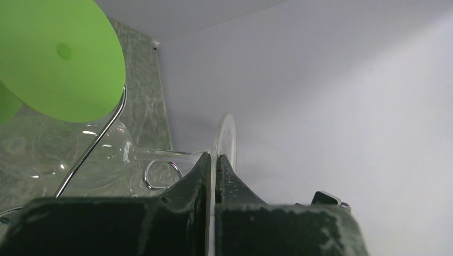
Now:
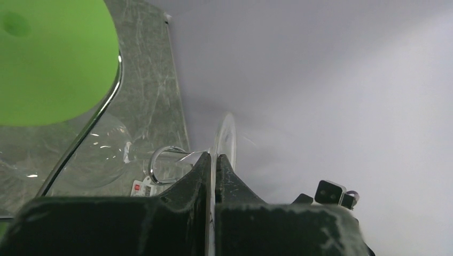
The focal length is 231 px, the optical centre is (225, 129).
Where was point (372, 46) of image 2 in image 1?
[341, 73]
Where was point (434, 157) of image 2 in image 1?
[401, 172]
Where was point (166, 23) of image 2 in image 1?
[155, 49]
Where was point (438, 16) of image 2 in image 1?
[392, 49]
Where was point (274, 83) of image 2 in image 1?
[256, 105]
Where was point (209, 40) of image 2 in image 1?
[195, 66]
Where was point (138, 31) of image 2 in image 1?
[128, 56]
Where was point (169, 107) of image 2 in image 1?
[156, 128]
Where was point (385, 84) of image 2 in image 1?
[354, 105]
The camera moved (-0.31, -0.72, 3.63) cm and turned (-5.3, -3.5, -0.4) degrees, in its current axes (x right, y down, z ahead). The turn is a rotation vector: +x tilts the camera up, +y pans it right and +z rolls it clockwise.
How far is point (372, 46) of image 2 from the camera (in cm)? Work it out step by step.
Match in image 1: (341, 73)
Lens distortion: small
Corrected for the turn = (341, 73) rotated by (5.3, 3.5, 0.4) degrees = (363, 48)
Disparity in x = 363 - 372 = -9 px, too small to triangulate
Estimated depth ≈ 59.6 cm
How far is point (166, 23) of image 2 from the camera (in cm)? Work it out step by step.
Match in image 1: (155, 49)
Lens distortion: small
Corrected for the turn = (155, 49) rotated by (5.3, 3.5, 0.4) degrees = (169, 25)
Disparity in x = 169 - 166 = 3 px, too small to triangulate
Estimated depth ≈ 77.6 cm
